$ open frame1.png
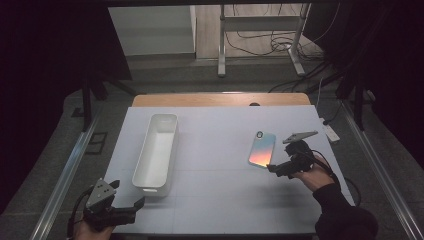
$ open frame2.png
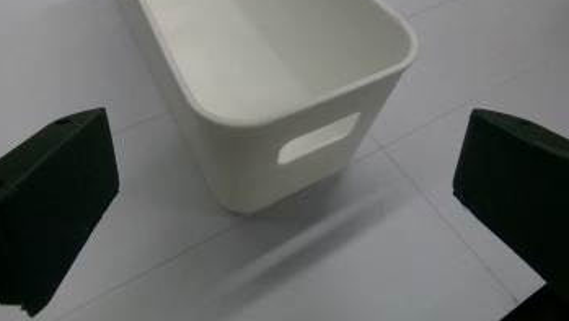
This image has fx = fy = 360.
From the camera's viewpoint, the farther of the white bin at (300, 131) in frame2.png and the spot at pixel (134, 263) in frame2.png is the spot at pixel (134, 263) in frame2.png.
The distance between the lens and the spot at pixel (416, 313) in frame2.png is 18.3 centimeters.
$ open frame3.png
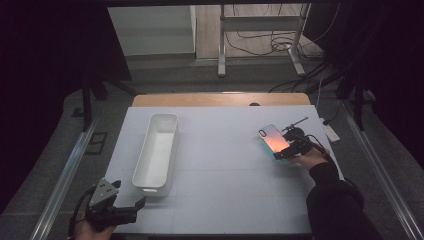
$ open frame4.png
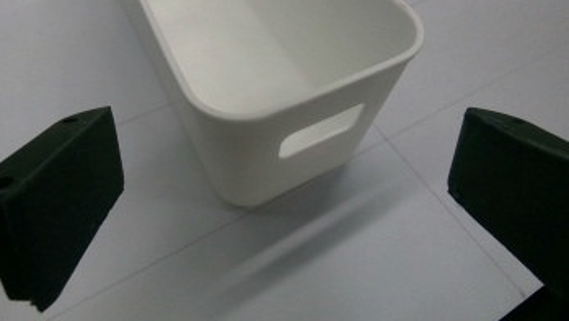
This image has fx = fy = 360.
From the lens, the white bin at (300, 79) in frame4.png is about 24.4 centimeters away.
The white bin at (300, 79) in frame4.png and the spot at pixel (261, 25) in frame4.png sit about 5.9 centimeters from each other.
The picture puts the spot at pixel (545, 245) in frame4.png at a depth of 7.2 centimeters.
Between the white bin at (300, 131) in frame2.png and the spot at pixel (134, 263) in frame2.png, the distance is 11.8 centimeters.
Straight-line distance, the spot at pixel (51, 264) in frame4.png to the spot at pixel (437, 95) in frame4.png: 24.5 centimeters.
